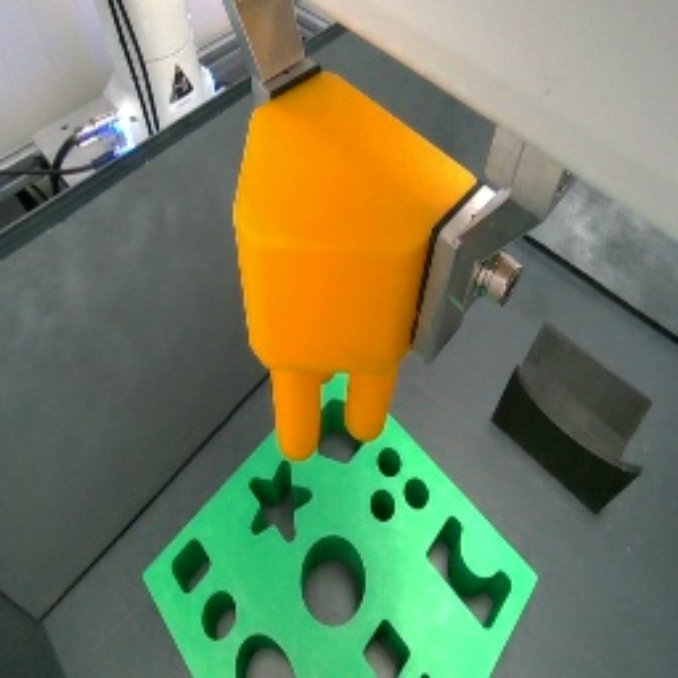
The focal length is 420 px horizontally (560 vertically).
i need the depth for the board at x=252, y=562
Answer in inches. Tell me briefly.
The board at x=252, y=562 is at a depth of 13 in.
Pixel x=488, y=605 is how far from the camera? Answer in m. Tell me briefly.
The distance from the camera to pixel x=488, y=605 is 0.37 m.
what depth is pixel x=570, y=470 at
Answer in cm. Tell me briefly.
The camera sees pixel x=570, y=470 at a depth of 40 cm.
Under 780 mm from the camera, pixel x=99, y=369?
Yes.
